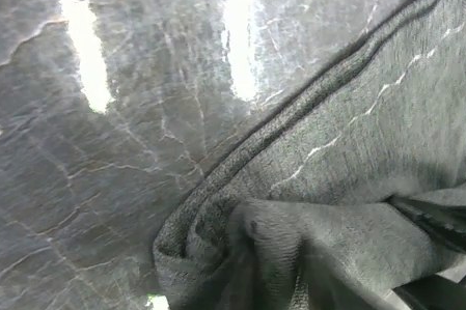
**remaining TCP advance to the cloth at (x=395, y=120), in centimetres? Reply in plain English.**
The axial distance from the jaws to the cloth at (x=395, y=120) is 7.3 cm.

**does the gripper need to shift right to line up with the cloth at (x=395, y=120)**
yes

